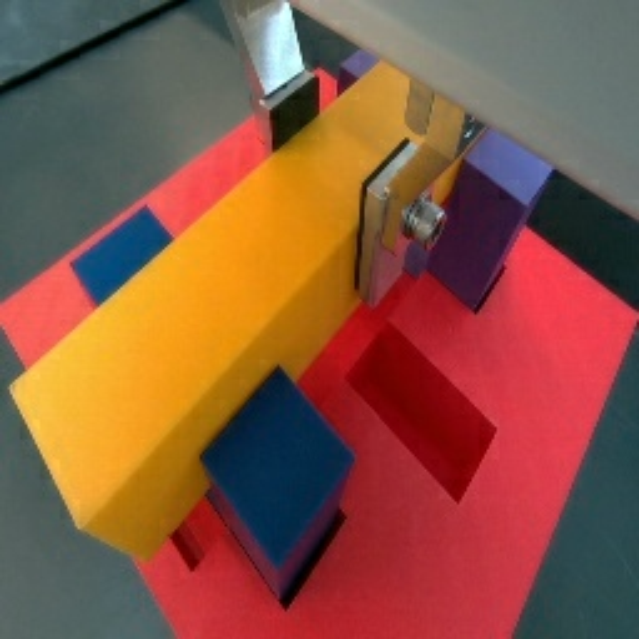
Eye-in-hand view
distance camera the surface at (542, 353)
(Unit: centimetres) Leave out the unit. 18.8
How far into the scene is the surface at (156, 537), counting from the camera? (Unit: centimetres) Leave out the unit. 10.7
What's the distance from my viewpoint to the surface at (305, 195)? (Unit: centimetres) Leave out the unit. 12.1
